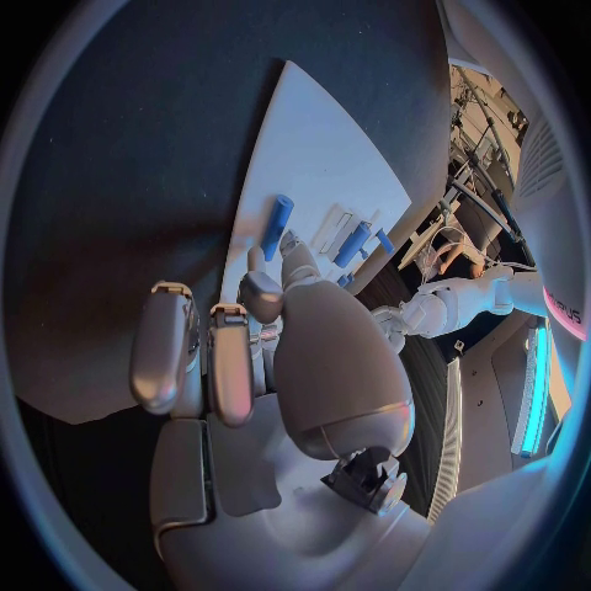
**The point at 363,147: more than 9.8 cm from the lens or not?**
Yep.

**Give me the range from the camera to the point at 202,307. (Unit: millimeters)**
About 171 mm.

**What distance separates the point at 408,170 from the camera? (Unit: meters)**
About 0.197 m.

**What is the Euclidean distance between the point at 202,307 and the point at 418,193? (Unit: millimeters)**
About 463 mm.

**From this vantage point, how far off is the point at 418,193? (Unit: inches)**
About 11.6 in.

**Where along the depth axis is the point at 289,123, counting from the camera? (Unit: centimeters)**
About 8.3 cm.

